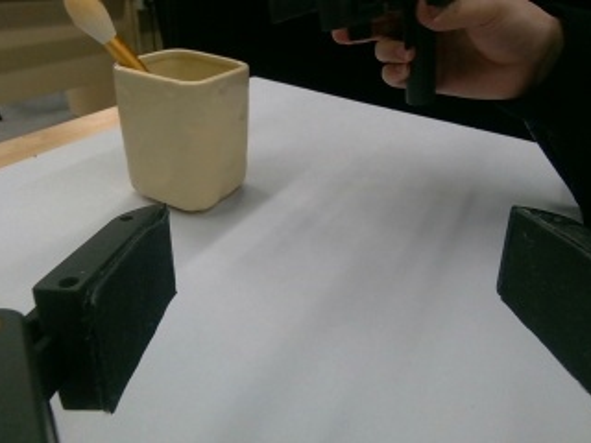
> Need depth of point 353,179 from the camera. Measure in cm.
Its depth is about 40.9cm.
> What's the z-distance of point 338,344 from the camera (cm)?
24.1cm.
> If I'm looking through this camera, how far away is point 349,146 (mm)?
I'd estimate 474mm.
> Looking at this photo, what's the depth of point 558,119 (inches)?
Estimated at 12.7in.
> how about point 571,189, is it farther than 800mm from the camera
No
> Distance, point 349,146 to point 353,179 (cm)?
My estimate is 8.0cm.
